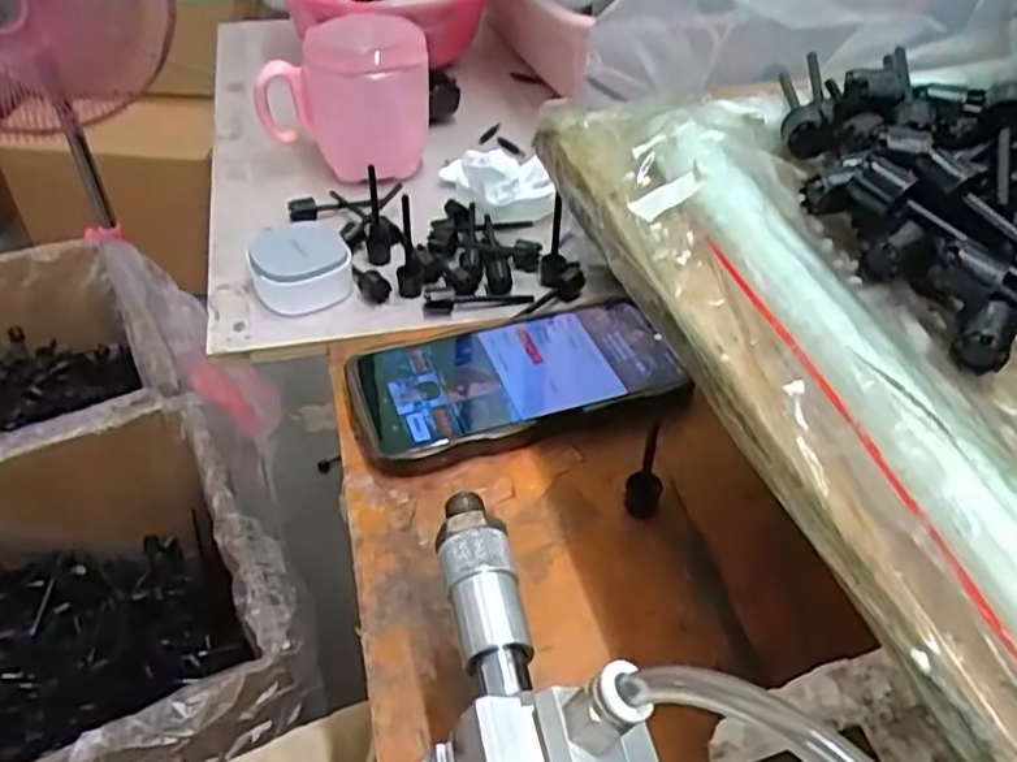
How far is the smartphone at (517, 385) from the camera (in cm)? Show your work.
Edges: (354, 423), (668, 344)
Real span across the view ≈ 16.2 cm
Span in pixels = sqrt((668 - 354)^2 + (423 - 344)^2) = 324 px
Focal length ≈ 820 px
Distance = focal length * real span / span in pixels = 820 * 16.2 / 324 = 41.0 cm
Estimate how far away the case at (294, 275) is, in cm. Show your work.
Edges: (247, 264), (352, 264)
Real span across the view ≈ 5.9 cm
Span in pixels = 352 - 247 = 105 px
Distance = focal length * real span / span in pixels = 820 * 5.9 / 105 = 46.1 cm
